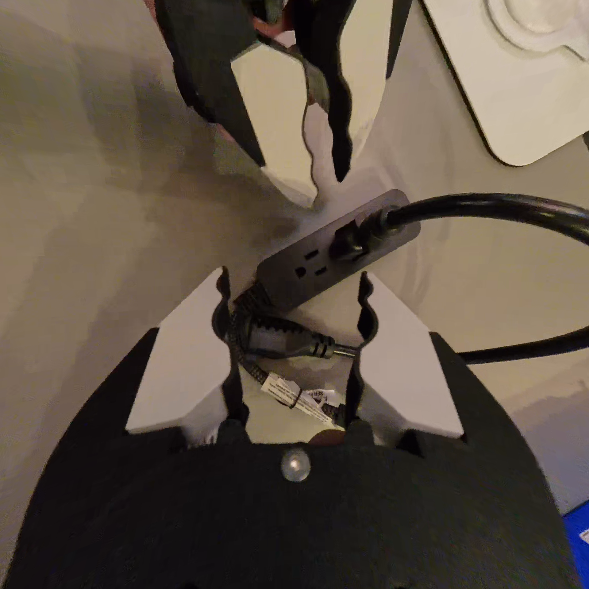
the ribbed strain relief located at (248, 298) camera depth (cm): 16.9
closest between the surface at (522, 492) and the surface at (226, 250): surface at (522, 492)
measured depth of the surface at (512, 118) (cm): 19.9
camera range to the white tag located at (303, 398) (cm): 17.7
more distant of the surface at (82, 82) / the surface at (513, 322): surface at (513, 322)
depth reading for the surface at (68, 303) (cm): 17.3
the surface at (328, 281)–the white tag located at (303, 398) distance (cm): 8.6
